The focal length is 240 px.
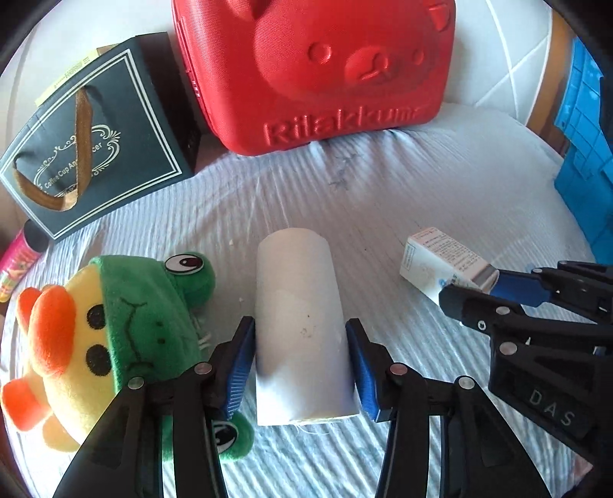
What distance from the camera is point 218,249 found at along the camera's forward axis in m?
0.186

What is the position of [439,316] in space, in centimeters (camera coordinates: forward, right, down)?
(14.5, 9.7, 3.9)

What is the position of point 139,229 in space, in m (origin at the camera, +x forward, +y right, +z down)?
(0.209, -0.175, -0.035)

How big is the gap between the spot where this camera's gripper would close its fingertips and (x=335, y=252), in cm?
6.7

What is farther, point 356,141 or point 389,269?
point 356,141

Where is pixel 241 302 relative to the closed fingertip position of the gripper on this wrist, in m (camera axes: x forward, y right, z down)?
(0.031, -0.042, -0.006)

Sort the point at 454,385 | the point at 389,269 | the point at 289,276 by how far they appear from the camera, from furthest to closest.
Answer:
the point at 389,269 > the point at 289,276 > the point at 454,385

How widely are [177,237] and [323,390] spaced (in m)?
0.184

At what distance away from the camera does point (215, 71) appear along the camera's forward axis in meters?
0.131

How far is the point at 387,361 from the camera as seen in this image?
0.271 ft

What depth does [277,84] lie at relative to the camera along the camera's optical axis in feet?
0.498

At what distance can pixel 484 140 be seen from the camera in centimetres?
26.8

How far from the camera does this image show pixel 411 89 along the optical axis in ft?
0.606

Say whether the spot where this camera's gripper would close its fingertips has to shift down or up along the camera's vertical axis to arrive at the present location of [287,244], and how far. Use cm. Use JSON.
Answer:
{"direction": "up", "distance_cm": 4.4}

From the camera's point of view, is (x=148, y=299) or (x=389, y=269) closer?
(x=148, y=299)

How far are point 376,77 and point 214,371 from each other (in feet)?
0.794

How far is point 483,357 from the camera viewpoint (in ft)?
0.408

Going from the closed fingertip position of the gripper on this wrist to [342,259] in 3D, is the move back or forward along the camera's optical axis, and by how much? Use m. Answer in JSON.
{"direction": "forward", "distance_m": 0.043}

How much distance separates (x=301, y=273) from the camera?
118 millimetres

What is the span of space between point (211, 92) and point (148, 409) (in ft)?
0.696

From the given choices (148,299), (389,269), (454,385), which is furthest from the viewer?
(389,269)

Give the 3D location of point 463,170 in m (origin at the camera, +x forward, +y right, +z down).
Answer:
(0.224, 0.197, -0.112)

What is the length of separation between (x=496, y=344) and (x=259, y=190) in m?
0.216

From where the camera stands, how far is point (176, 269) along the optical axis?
0.124 meters

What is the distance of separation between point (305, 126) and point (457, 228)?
0.174m

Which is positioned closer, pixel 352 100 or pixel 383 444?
pixel 383 444

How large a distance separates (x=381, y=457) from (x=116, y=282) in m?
0.173
